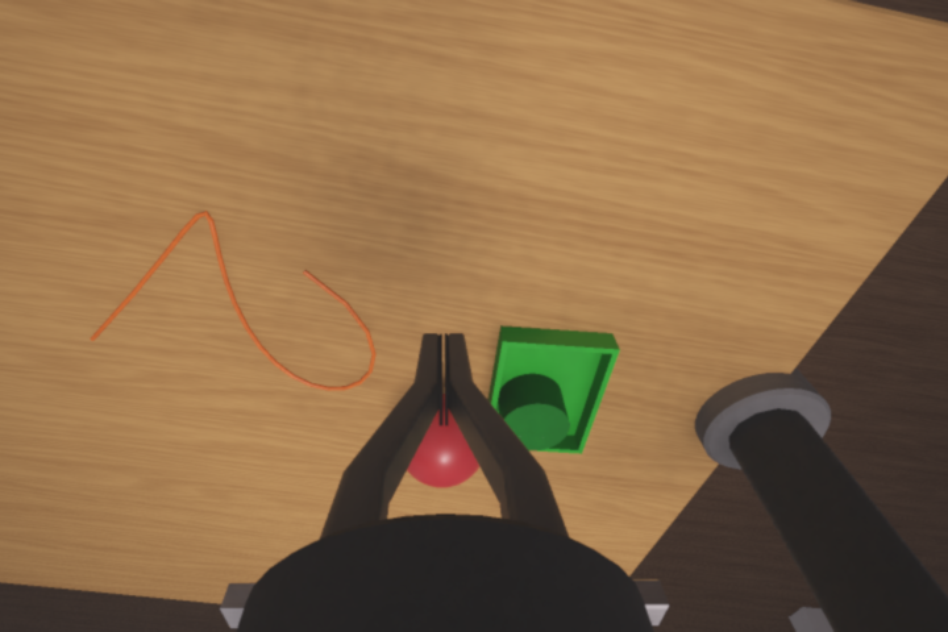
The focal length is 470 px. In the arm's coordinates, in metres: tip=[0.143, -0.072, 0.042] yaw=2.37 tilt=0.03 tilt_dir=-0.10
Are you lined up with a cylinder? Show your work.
Cylinder: at (535, 410)
Where the gripper would land: (447, 213)
Error right in the image: about 0.060 m
Error up in the image: about -0.130 m
Image right, in the arm's axes = (cos(yaw), sin(yaw)) = (cos(2.37), sin(2.37)) = (-0.717, 0.697)
Image up, in the arm's axes = (-sin(yaw), cos(yaw)) = (-0.697, -0.717)
Move = error right * image right + error up * image up = 0.060 * (-0.717, 0.697) + (-0.130) * (-0.697, -0.717) = (0.048, 0.135) m
Goal = tip + move = (0.143, -0.072) + (0.048, 0.135) = (0.191, 0.063) m
Length of the move = sqrt(0.048^2 + 0.135^2) = 0.143 m
Lined up (within 0.02 m)? 0.143 >= 0.02, so no
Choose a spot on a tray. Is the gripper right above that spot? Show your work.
Tray: at (562, 368)
Where the gripper would land: (447, 213)
Error right in the image: about 0.084 m
Error up in the image: about -0.118 m
Image right, in the arm's axes = (cos(yaw), sin(yaw)) = (cos(2.37), sin(2.37)) = (-0.717, 0.697)
Image up, in the arm's axes = (-sin(yaw), cos(yaw)) = (-0.697, -0.717)
Move = error right * image right + error up * image up = 0.084 * (-0.717, 0.697) + (-0.118) * (-0.697, -0.717) = (0.022, 0.143) m
Goal = tip + move = (0.143, -0.072) + (0.022, 0.143) = (0.165, 0.071) m
Length of the move = sqrt(0.022^2 + 0.143^2) = 0.145 m
Lined up (within 0.02 m)? 0.145 >= 0.02, so no
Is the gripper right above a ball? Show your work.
Ball: at (443, 456)
Where the gripper would land: (447, 213)
Error right in the image: about -0.002 m
Error up in the image: about -0.146 m
Image right, in the arm's axes = (cos(yaw), sin(yaw)) = (cos(2.37), sin(2.37)) = (-0.717, 0.697)
Image up, in the arm's axes = (-sin(yaw), cos(yaw)) = (-0.697, -0.717)
Move = error right * image right + error up * image up = -0.002 * (-0.717, 0.697) + (-0.146) * (-0.697, -0.717) = (0.103, 0.103) m
Goal = tip + move = (0.143, -0.072) + (0.103, 0.103) = (0.246, 0.031) m
Length of the move = sqrt(0.103^2 + 0.103^2) = 0.146 m
Lined up (within 0.02 m)? 0.146 >= 0.02, so no
